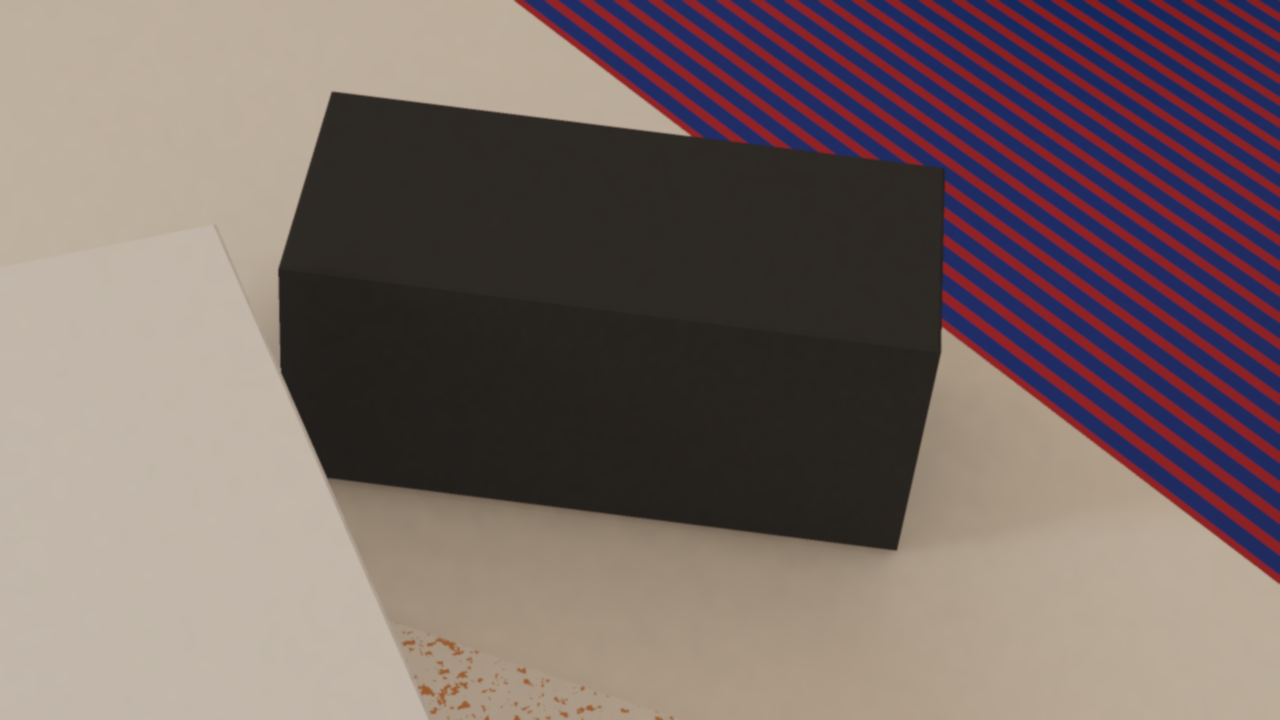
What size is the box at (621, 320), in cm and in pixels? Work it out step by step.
Real size ≈ 13.4 cm
Endpoints: (278, 277), (938, 361)
Size in the image = √((938 - 278)² + (361 - 277)²) = 665 px
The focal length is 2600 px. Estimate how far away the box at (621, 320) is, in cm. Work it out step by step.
Depth = focal length · real size / size in the image = 2600 · 13.4 / 665 = 52.4 cm
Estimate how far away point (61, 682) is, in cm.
42.3
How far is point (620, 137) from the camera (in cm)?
56.1
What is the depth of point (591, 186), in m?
0.548
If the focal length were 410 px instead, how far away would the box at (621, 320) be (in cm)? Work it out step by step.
Depth = focal length · real size / size in the image = 410 · 13.4 / 665 = 8.3 cm
